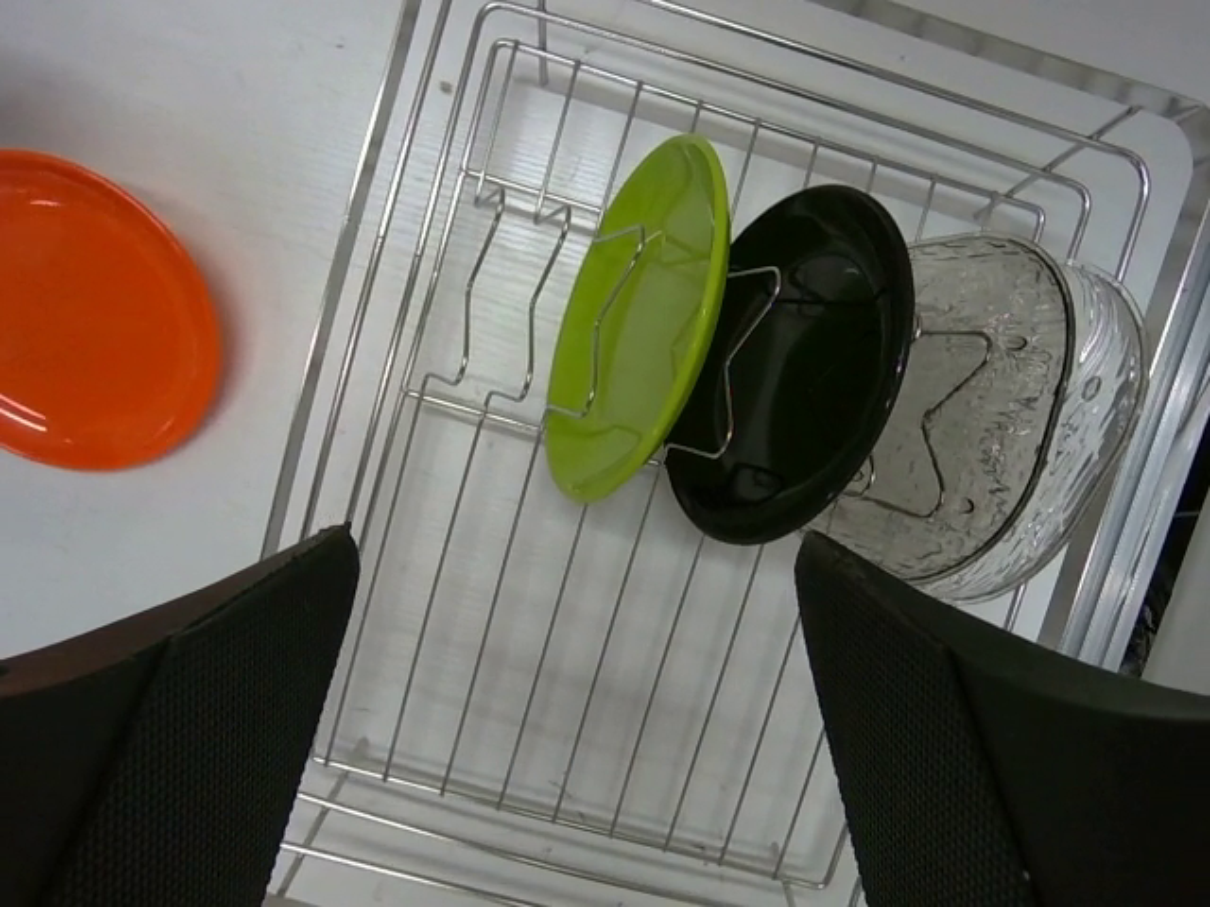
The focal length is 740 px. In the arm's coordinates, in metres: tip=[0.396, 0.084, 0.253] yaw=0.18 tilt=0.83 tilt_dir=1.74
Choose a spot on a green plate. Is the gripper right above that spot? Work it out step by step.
Green plate: pixel (656, 325)
Going straight down, the gripper lands at: (583, 486)
Offset right in the picture ~ 0.028 m
Offset up in the picture ~ 0.062 m
Picture right, in the arm's axes = (cos(yaw), sin(yaw)) = (cos(0.18), sin(0.18)) = (0.984, 0.179)
Picture up, in the arm's axes = (-sin(yaw), cos(yaw)) = (-0.179, 0.984)
Move = offset right * picture right + offset up * picture up = 0.028 * (0.984, 0.179) + 0.062 * (-0.179, 0.984) = (0.016, 0.066) m
Target = tip + move = (0.396, 0.084) + (0.016, 0.066) = (0.412, 0.150) m
Length of the move = sqrt(0.016**2 + 0.066**2) = 0.068 m
Lined up (within 0.02 m)? 0.068 >= 0.02, so no
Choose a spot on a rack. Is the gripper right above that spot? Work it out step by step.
Rack: pixel (564, 675)
Going straight down, the gripper lands at: (583, 486)
Offset right in the picture ~ -0.010 m
Offset up in the picture ~ -0.112 m
Picture right, in the arm's axes = (cos(yaw), sin(yaw)) = (cos(0.18), sin(0.18)) = (0.984, 0.179)
Picture up, in the arm's axes = (-sin(yaw), cos(yaw)) = (-0.179, 0.984)
Move = offset right * picture right + offset up * picture up = -0.010 * (0.984, 0.179) + (-0.112) * (-0.179, 0.984) = (0.010, -0.112) m
Target = tip + move = (0.396, 0.084) + (0.010, -0.112) = (0.406, -0.028) m
Length of the move = sqrt(0.010**2 + (-0.112)**2) = 0.112 m
Lined up (within 0.02 m)? 0.112 >= 0.02, so no
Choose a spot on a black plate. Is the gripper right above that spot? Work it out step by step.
Black plate: pixel (817, 373)
Going straight down, the gripper lands at: (583, 486)
Offset right in the picture ~ 0.089 m
Offset up in the picture ~ 0.045 m
Picture right, in the arm's axes = (cos(yaw), sin(yaw)) = (cos(0.18), sin(0.18)) = (0.984, 0.179)
Picture up, in the arm's axes = (-sin(yaw), cos(yaw)) = (-0.179, 0.984)
Move = offset right * picture right + offset up * picture up = 0.089 * (0.984, 0.179) + 0.045 * (-0.179, 0.984) = (0.080, 0.060) m
Target = tip + move = (0.396, 0.084) + (0.080, 0.060) = (0.476, 0.144) m
Length of the move = sqrt(0.080**2 + 0.060**2) = 0.100 m
Lined up (within 0.02 m)? 0.100 >= 0.02, so no
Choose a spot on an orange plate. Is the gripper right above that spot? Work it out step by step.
Orange plate: pixel (110, 348)
Going straight down, the gripper lands at: (583, 486)
Offset right in the picture ~ -0.241 m
Offset up in the picture ~ 0.059 m
Picture right, in the arm's axes = (cos(yaw), sin(yaw)) = (cos(0.18), sin(0.18)) = (0.984, 0.179)
Picture up, in the arm's axes = (-sin(yaw), cos(yaw)) = (-0.179, 0.984)
Move = offset right * picture right + offset up * picture up = -0.241 * (0.984, 0.179) + 0.059 * (-0.179, 0.984) = (-0.248, 0.015) m
Target = tip + move = (0.396, 0.084) + (-0.248, 0.015) = (0.148, 0.099) m
Length of the move = sqrt((-0.248)**2 + 0.015**2) = 0.248 m
Lined up (within 0.02 m)? 0.248 >= 0.02, so no
